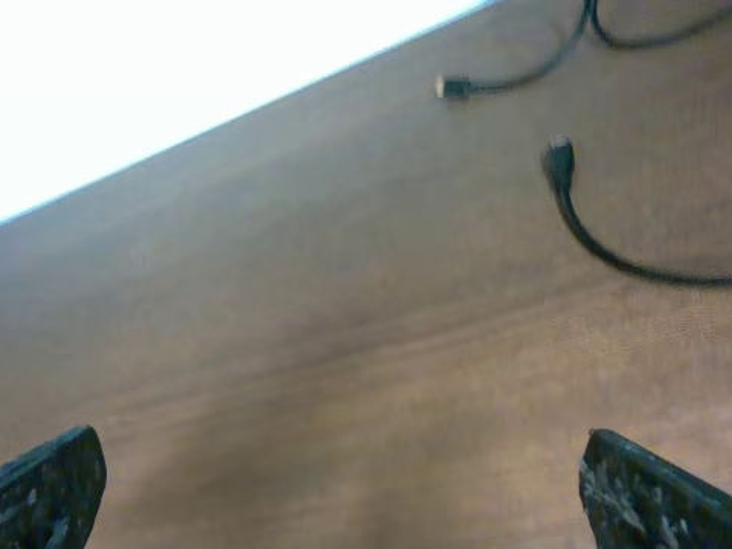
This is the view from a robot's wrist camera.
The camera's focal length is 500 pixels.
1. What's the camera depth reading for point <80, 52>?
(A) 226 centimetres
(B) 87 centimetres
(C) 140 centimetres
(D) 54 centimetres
D
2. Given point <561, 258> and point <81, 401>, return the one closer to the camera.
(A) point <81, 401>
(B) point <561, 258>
B
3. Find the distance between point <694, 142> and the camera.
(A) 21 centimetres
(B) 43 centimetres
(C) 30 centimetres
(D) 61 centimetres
C
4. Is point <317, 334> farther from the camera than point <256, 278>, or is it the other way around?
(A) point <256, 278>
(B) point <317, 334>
A
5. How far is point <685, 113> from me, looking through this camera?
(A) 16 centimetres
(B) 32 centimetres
B
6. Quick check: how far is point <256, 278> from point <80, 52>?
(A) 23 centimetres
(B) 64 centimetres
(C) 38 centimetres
C
